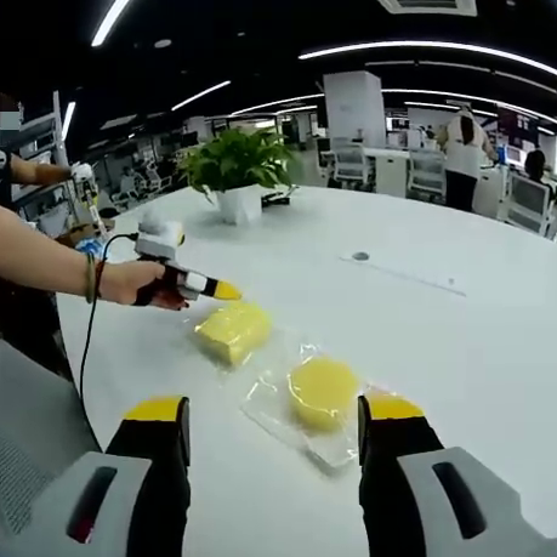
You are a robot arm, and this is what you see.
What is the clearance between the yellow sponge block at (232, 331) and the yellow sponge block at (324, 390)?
8.7 centimeters
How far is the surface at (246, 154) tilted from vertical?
13 deg
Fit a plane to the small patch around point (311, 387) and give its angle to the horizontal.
8 deg
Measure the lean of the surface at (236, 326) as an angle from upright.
89 deg
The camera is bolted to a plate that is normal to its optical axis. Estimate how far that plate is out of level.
58 deg
